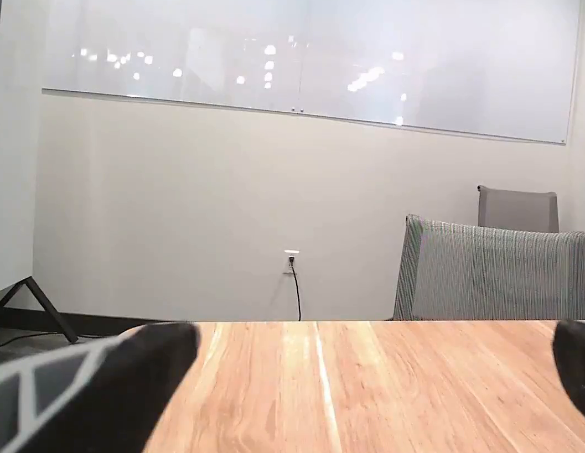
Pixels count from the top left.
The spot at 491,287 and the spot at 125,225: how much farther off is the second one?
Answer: 156 cm
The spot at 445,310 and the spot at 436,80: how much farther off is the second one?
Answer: 144 cm
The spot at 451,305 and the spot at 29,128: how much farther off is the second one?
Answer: 120 cm
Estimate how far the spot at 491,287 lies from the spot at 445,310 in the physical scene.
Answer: 12 cm
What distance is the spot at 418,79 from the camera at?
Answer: 271 cm
